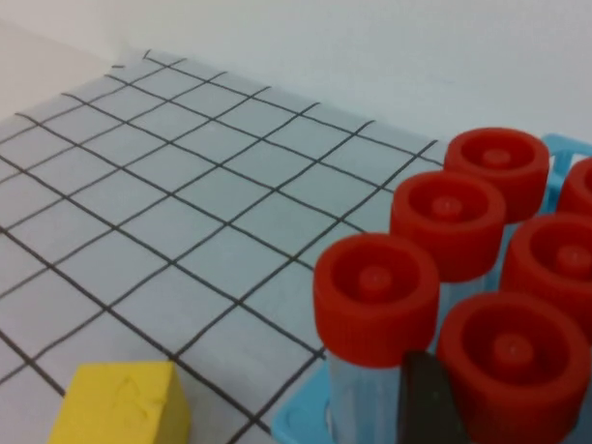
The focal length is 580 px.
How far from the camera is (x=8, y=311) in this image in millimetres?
268

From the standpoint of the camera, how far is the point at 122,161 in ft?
1.192

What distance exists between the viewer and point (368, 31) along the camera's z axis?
34.2 centimetres

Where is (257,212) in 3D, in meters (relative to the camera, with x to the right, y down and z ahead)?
(-0.021, -0.005, 0.317)

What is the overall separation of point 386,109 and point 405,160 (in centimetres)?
4.0

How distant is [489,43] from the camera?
0.964ft

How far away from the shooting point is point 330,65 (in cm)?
37.8

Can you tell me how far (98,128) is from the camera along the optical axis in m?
0.396

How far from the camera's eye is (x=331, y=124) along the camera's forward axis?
0.385 m

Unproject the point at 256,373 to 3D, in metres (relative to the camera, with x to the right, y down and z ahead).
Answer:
(-0.016, 0.061, 0.235)

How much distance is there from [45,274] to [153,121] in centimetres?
15.0

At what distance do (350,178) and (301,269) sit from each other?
8.1 cm

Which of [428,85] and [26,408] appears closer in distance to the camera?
[26,408]

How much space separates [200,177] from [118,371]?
0.511 feet

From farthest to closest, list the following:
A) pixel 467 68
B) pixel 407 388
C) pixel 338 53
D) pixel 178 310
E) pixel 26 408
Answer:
pixel 338 53, pixel 467 68, pixel 178 310, pixel 26 408, pixel 407 388

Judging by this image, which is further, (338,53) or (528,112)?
(338,53)

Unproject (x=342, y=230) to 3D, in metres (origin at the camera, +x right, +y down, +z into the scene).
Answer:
(0.025, 0.005, 0.305)

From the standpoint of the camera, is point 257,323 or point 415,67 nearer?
point 257,323

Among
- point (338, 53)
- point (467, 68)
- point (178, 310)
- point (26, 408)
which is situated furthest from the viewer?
point (338, 53)

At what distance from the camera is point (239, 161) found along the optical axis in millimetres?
358

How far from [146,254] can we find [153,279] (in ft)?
0.061

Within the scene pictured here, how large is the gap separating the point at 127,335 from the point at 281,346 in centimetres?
6.8

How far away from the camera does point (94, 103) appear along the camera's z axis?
42.6 cm
